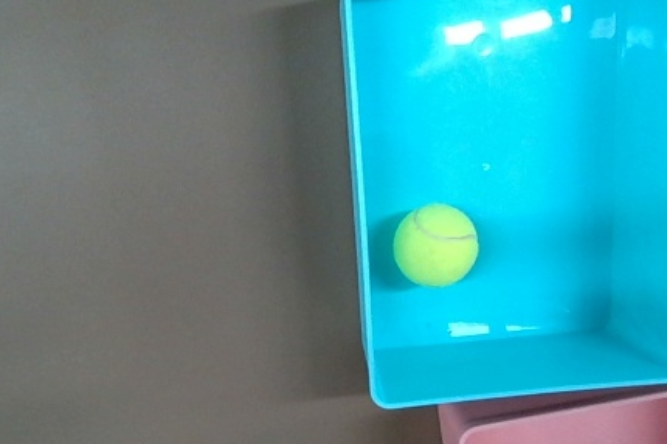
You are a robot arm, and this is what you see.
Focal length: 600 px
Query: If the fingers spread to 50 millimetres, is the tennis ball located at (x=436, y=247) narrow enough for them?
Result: nope
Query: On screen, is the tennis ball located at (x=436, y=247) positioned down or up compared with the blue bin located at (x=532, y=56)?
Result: down
